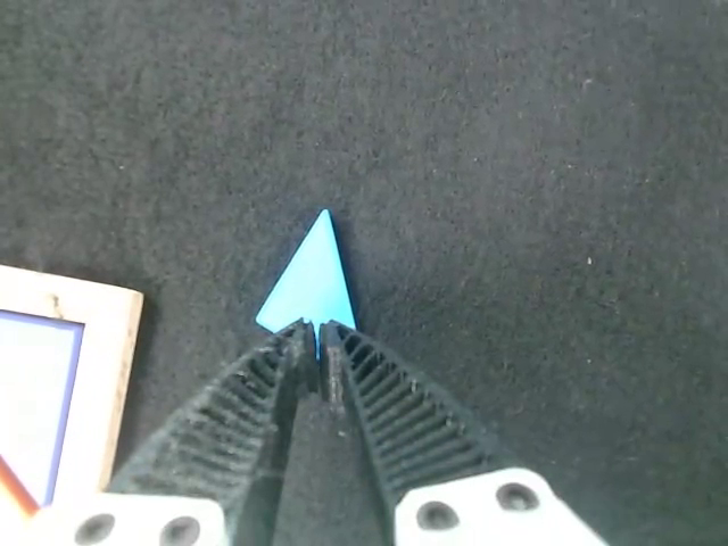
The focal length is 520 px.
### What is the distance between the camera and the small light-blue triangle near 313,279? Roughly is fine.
It's roughly 14 cm from the lens.

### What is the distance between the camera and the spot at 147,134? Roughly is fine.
It's roughly 14 cm from the lens.

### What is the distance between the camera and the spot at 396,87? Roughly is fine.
It's roughly 15 cm from the lens.

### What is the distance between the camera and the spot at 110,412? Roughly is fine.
It's roughly 14 cm from the lens.

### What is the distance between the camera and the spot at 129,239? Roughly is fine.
It's roughly 14 cm from the lens.

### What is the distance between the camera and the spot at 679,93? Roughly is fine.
It's roughly 15 cm from the lens.

